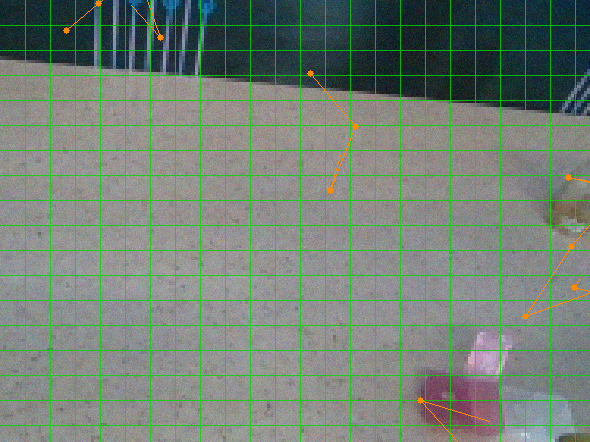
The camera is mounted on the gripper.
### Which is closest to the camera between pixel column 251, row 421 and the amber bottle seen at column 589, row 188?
pixel column 251, row 421

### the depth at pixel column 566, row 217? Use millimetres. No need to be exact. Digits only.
630

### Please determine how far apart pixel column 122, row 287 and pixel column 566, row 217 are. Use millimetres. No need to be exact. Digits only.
460

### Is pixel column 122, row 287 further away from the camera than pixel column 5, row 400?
yes

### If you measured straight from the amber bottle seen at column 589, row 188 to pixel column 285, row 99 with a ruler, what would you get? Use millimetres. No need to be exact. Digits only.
334

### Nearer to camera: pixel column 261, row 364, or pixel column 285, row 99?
pixel column 261, row 364

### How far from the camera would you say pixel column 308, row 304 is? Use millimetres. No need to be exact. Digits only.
492

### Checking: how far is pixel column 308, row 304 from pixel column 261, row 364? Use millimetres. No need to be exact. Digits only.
74

